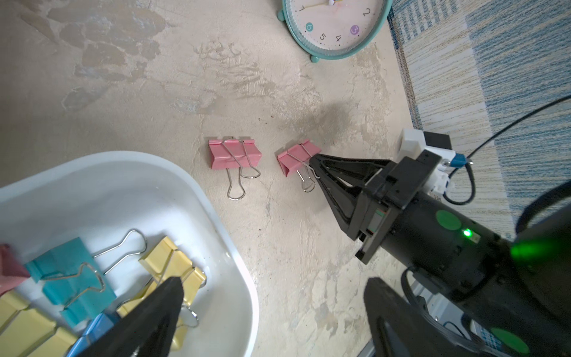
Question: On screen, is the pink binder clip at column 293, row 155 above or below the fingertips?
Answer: above

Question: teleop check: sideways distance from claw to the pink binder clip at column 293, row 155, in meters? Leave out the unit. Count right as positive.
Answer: 0.021

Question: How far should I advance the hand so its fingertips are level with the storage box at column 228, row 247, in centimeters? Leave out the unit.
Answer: 4.1

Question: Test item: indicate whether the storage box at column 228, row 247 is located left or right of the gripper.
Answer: left

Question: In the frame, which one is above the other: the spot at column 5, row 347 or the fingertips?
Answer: the fingertips

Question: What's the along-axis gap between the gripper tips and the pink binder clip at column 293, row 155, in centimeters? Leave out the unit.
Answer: 16.6

